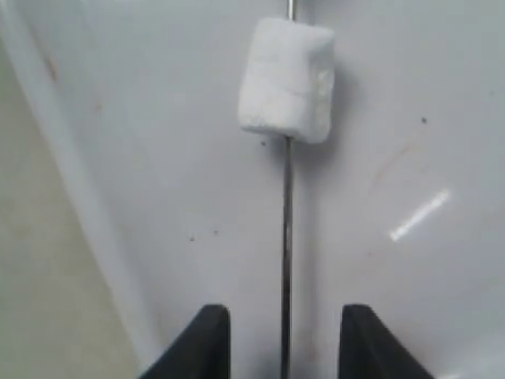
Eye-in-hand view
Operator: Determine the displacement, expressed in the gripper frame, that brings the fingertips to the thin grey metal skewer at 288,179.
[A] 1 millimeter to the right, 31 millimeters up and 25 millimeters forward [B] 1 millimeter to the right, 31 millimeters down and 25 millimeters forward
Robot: [A] 1 millimeter to the right, 31 millimeters up and 25 millimeters forward
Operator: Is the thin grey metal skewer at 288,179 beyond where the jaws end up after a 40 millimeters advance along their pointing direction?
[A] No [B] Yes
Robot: [A] No
